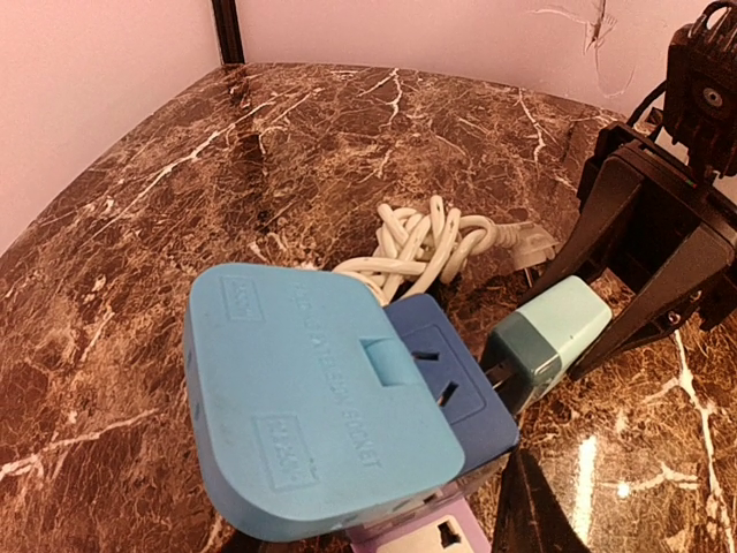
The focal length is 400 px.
1. Which is more close to camera, the point at (396, 189) or the point at (261, 30)?
the point at (396, 189)
2. Tell me the distance between the camera and the point at (210, 173).
34.3 centimeters
3. I want the one farther from the camera, the point at (355, 110) or the point at (99, 334).
the point at (355, 110)
4. depth from camera for the point at (199, 379)
6.7 centimeters
